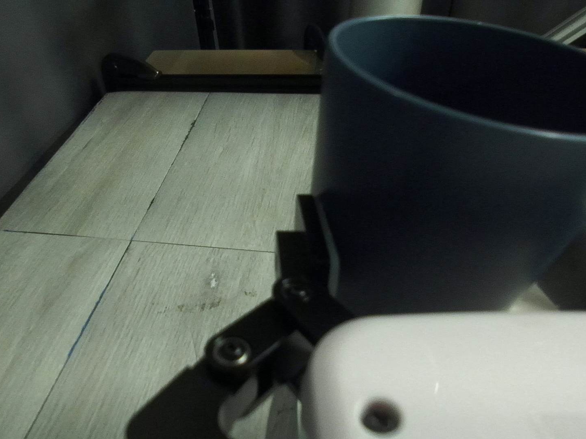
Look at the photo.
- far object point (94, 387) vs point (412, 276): Point (94, 387)
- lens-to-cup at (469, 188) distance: 0.096 m
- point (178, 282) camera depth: 0.376 m
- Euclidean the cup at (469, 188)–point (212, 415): 0.071 m
